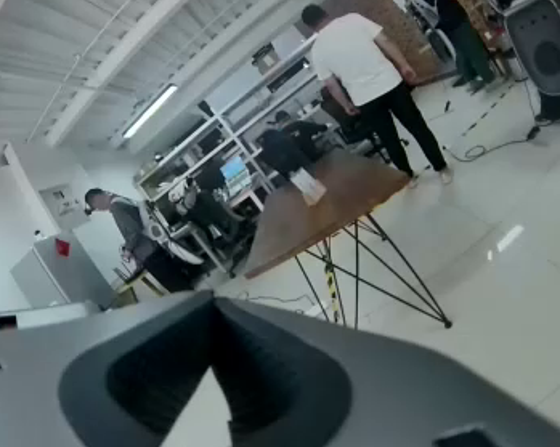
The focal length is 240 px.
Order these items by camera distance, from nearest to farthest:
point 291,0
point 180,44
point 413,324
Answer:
point 413,324 < point 180,44 < point 291,0

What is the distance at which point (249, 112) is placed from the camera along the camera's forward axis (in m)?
4.889

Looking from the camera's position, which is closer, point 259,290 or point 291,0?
point 259,290

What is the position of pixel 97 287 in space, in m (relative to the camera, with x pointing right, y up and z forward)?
(-1.657, -0.698, 1.889)

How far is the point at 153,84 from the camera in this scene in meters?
3.048

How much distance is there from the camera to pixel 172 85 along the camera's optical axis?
273.1cm

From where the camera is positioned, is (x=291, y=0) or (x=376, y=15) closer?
(x=291, y=0)

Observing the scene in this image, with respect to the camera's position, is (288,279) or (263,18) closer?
(288,279)

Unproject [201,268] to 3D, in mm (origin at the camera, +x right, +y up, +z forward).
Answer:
(-1207, -744, 3743)

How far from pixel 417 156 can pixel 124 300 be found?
350.5 cm

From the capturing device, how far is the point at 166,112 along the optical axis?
3.796 m

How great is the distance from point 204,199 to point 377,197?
2119 mm

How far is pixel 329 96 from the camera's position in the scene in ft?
9.966

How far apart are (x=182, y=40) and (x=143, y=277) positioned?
321.9 centimetres

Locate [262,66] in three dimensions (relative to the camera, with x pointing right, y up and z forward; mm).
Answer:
(-164, 2345, 3175)

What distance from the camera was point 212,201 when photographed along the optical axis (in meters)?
2.562

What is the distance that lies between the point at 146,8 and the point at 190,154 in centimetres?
255.4

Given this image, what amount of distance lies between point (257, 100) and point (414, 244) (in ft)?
14.496

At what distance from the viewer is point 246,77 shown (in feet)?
15.195

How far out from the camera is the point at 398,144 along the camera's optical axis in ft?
6.668

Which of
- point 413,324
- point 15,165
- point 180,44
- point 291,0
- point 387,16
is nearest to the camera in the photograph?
point 413,324

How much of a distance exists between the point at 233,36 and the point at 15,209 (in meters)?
3.956

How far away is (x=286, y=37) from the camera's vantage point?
484.2cm
